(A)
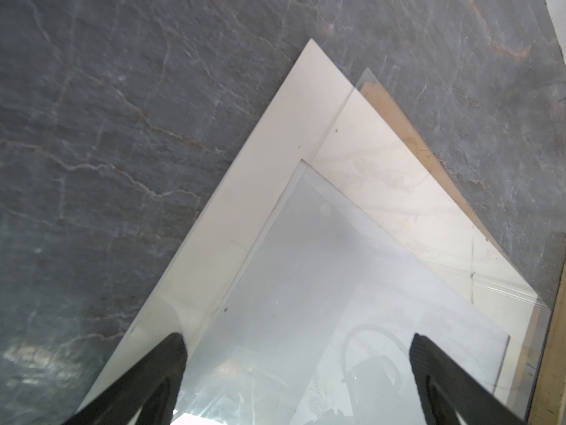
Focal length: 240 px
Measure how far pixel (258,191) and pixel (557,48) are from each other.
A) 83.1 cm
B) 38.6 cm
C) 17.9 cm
B
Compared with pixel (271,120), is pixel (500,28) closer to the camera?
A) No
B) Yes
A
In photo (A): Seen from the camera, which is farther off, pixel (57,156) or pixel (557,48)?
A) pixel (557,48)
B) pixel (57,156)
A
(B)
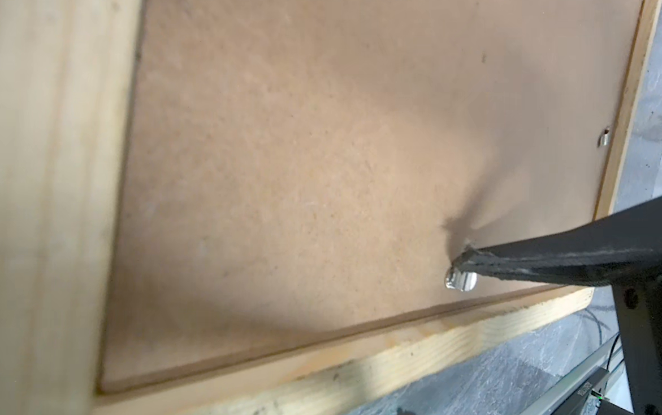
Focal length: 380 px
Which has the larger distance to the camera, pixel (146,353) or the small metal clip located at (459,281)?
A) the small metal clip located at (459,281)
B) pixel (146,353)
A
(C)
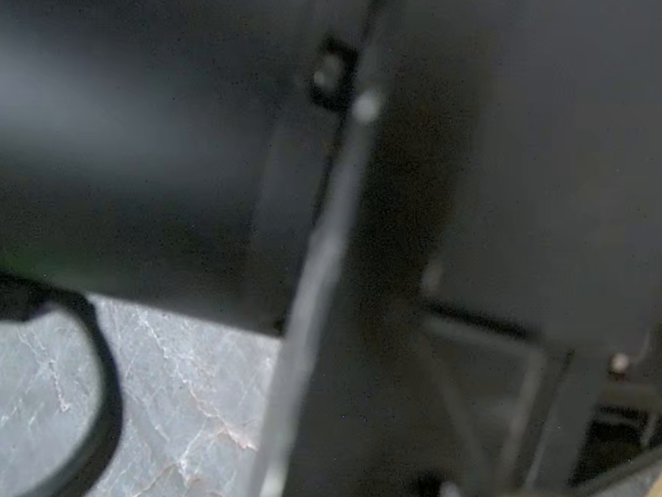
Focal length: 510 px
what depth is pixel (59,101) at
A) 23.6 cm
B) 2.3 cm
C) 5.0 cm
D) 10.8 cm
C
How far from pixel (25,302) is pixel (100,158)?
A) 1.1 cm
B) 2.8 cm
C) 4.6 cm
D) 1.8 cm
B
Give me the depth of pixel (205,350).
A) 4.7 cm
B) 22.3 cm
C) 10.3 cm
B
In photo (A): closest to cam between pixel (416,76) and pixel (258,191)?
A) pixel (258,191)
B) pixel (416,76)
A
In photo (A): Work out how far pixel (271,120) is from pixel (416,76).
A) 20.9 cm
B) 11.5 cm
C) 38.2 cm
B
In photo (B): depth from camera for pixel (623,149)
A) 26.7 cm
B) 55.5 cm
A
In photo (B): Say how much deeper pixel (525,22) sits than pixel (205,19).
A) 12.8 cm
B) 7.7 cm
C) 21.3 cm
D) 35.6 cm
B
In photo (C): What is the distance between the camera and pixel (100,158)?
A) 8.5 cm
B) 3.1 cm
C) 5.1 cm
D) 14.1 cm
C
